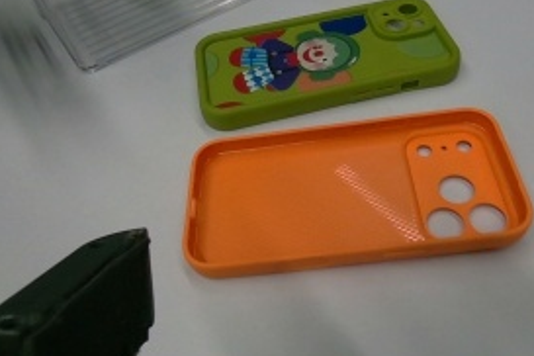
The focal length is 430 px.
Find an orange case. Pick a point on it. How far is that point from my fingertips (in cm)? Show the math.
Where the fingertips would meet: at (344, 236), depth ≈ 11.2 cm
Orange case: at (398, 186), depth ≈ 20.8 cm
Ahead = object depth - fingertip depth = 20.8 - 11.2 = 9.6 cm
Right of the fingertips ≈ 3.4 cm
Down from the fingertips ≈ -1.8 cm
Total distance = √(ahead² + right² + down²) = √(9.6² + 3.4² + (-1.8)²) = 10.3 cm
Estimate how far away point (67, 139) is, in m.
0.25
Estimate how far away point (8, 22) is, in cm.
32.4
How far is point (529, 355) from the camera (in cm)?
16.1
